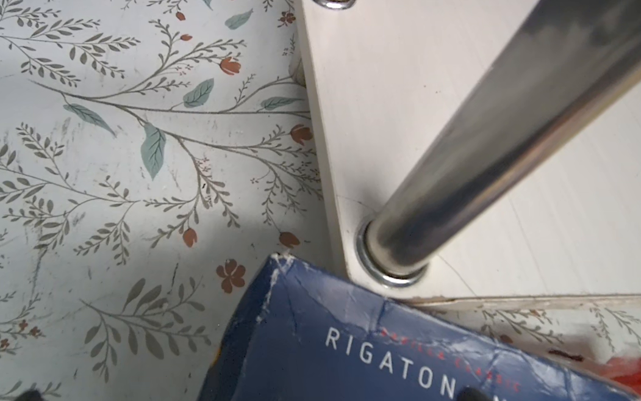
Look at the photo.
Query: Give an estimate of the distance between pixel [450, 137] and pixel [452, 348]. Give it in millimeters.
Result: Around 78 millimeters
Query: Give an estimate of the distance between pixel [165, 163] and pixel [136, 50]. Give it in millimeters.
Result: Around 96 millimeters
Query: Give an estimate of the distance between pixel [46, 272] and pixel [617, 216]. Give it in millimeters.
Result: Around 281 millimeters
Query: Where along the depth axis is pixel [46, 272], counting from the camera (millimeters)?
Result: Around 194 millimeters
